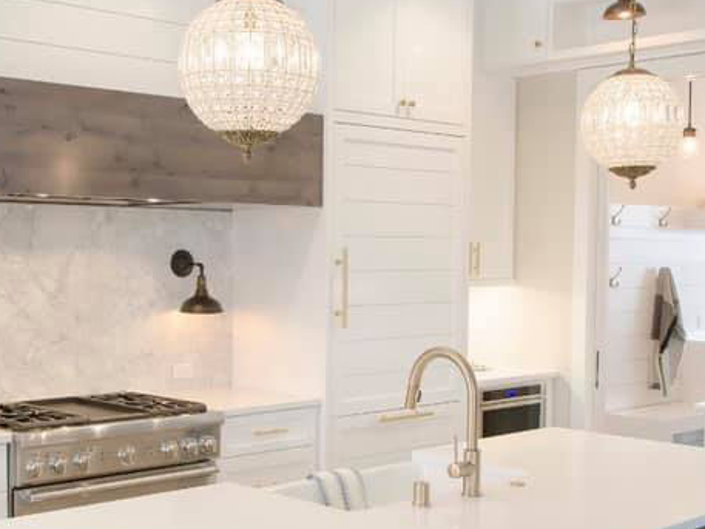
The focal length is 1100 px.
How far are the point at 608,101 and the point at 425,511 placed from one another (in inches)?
48.8

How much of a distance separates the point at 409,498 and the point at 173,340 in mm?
1944

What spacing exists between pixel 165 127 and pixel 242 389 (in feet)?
4.14

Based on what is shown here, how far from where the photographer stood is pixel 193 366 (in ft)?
14.9

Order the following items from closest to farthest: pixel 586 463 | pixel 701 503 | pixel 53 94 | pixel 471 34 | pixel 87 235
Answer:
1. pixel 701 503
2. pixel 586 463
3. pixel 53 94
4. pixel 87 235
5. pixel 471 34

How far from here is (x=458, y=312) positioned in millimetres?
4890

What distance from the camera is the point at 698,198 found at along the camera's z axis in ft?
16.5

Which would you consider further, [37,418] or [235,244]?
[235,244]

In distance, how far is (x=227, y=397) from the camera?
14.3 ft

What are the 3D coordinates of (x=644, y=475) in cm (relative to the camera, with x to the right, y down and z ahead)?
(75, 55, 285)

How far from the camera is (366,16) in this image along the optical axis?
4.48m

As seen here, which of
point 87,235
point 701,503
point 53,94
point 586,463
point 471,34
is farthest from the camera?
point 471,34

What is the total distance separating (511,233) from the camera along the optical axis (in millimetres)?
5521

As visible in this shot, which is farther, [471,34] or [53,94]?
[471,34]

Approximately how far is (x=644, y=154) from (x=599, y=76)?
2.35 m

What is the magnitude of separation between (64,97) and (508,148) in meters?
2.61

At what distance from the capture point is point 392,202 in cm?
463

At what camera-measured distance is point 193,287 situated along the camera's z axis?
15.0 ft

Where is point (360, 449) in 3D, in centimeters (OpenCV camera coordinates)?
(3, 76, 449)

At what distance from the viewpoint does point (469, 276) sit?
515 cm

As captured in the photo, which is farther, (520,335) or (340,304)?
(520,335)

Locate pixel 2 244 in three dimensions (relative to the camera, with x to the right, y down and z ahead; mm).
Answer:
(-1264, -72, 3929)

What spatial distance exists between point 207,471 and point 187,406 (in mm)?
244
